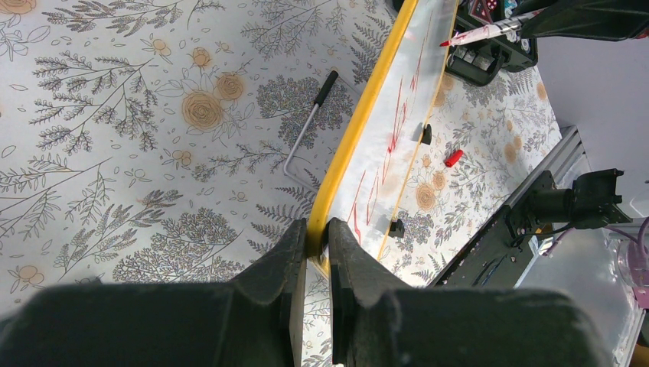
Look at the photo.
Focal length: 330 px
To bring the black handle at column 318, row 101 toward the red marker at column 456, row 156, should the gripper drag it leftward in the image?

no

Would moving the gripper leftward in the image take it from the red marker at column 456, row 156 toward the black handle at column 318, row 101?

yes

